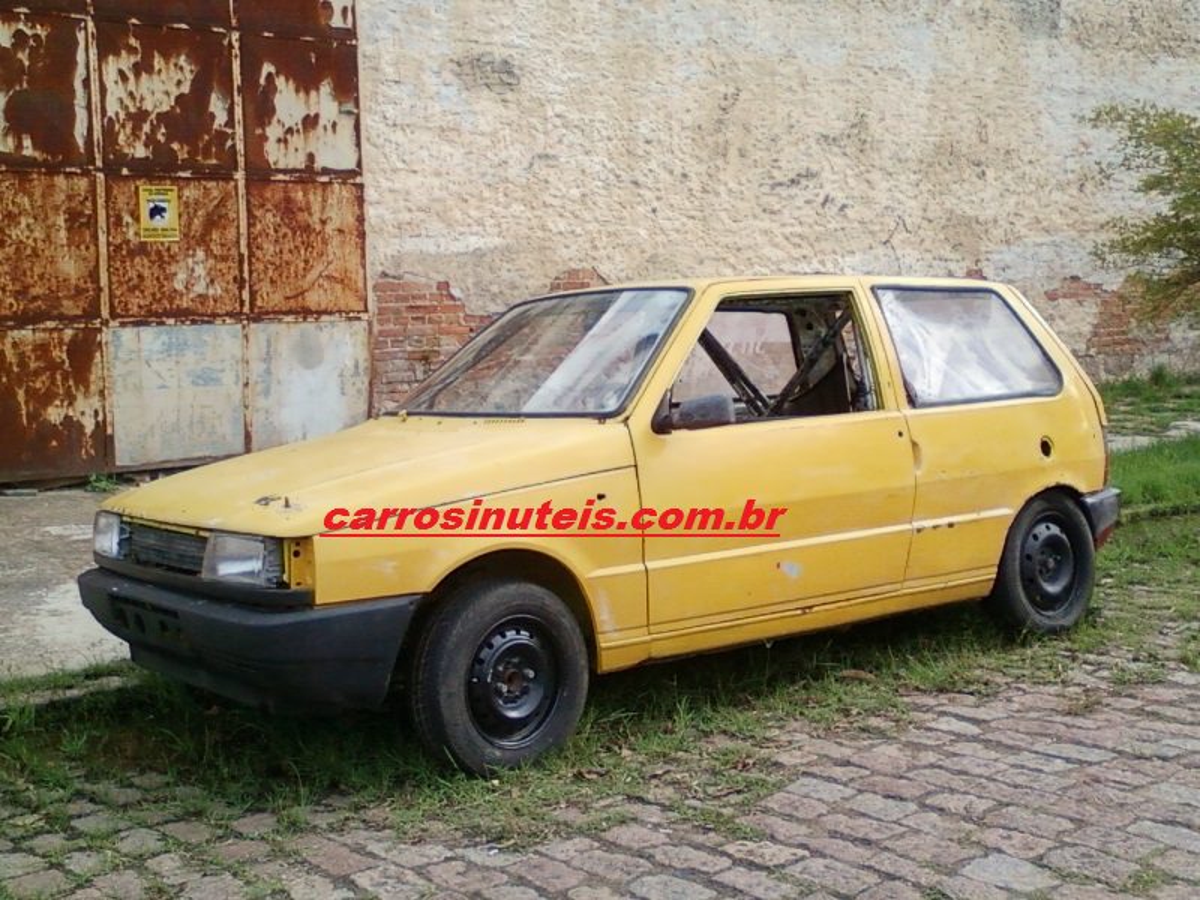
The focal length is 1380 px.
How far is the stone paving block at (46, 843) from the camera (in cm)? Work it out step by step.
Edges: (25, 845), (70, 845)
Real span ≈ 12.6 cm
Apparent span = 70 - 25 = 45 px
Depth = focal length * real span / apparent span = 1380 * 12.6 / 45 = 386.4 cm
